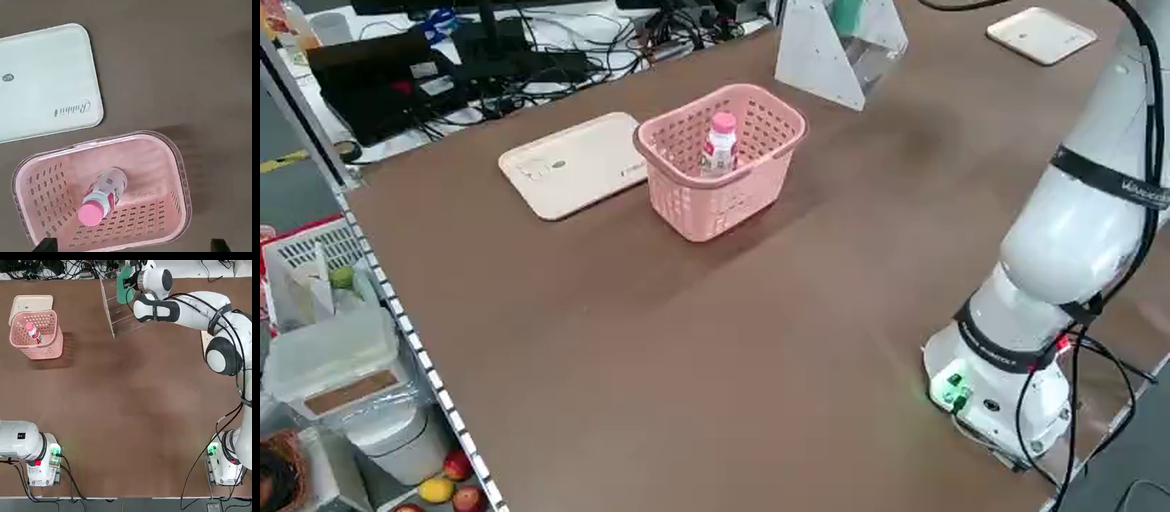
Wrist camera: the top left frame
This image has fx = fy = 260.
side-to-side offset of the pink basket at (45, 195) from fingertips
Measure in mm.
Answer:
207 millimeters to the left
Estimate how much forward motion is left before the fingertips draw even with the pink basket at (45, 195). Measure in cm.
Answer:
around 35.2 centimeters
